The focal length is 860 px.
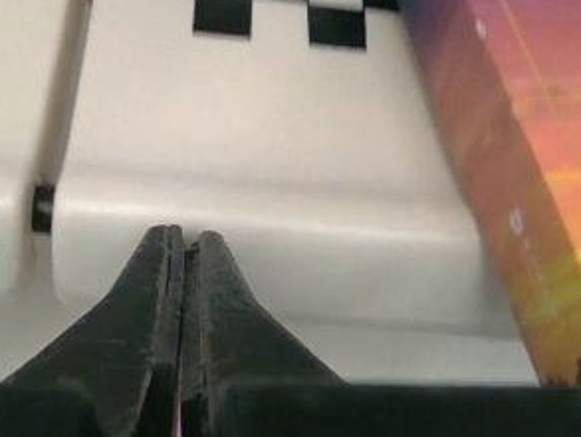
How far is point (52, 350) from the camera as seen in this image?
0.090 m

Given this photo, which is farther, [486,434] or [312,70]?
[312,70]

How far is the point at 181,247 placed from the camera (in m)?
0.135

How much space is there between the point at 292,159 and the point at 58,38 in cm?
5.4

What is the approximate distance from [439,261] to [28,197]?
0.073 meters

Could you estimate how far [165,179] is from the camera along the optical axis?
152 mm

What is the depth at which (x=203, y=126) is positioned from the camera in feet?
0.525

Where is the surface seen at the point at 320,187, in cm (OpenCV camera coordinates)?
(0.5, -0.6, 15.6)

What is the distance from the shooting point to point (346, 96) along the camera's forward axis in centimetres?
16.9

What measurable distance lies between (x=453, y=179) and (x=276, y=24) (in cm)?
4.8

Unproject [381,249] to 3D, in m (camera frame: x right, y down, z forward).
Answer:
(0.015, 0.005, 0.154)

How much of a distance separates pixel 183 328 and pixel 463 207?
0.243ft

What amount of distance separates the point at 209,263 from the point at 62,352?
0.037m

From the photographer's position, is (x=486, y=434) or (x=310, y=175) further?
(x=310, y=175)

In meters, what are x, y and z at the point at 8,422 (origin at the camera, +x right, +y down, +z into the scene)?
(-0.011, 0.008, 0.033)

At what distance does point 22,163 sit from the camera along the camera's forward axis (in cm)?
15.0

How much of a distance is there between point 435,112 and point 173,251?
0.065m

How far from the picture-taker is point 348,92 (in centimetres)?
17.0

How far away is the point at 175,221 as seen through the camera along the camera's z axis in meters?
0.149

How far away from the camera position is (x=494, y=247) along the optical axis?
0.149m
